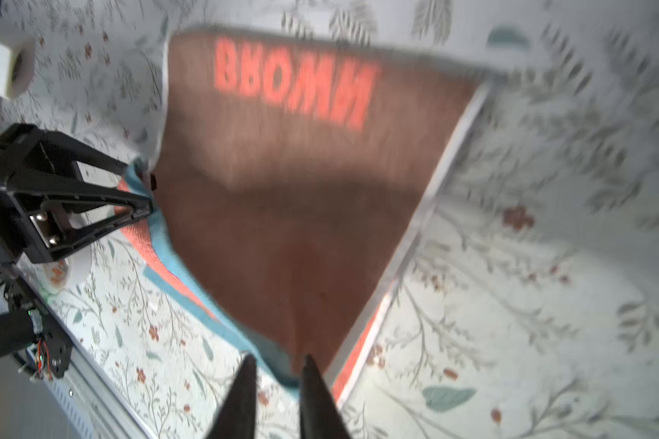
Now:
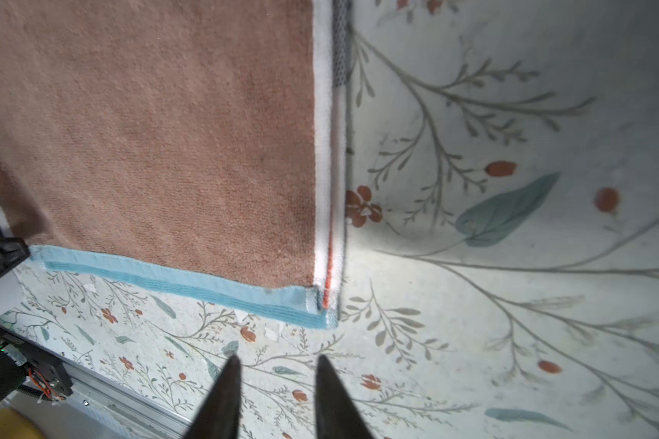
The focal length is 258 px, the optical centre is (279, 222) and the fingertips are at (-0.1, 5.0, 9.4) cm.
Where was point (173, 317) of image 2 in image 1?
[210, 359]
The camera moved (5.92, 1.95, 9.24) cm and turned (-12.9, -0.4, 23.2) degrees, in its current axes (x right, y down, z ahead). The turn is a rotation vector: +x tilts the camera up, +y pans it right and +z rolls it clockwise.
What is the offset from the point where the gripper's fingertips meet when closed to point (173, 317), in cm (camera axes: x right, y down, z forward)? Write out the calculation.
In image 1: (210, 359)
Lens distortion: small
With the camera's turn undone = (210, 359) rotated by (12.9, 0.4, -23.2) degrees = (261, 306)
Parallax in x = 261 - 173 = 88 px
Pixels from centre = 261 - 279 = -18 px
Depth = (focal length * move right - pixels from centre * move ahead) / parallax = (258 * 5.92 - (-18) * 9.24) / 88 = (1527.36 - (-166.32)) / 88 = 1693.68 / 88 = 19.2 cm
Right of the camera: about -7.9 cm
Down from the camera: about 6.7 cm
Offset = (right, down, depth) - fingertips = (-7.9, 6.7, 19.2) - (-0.1, 5.0, 9.4) = (-7.8, 1.7, 9.8) cm
Is that point where the fingertips would close? no
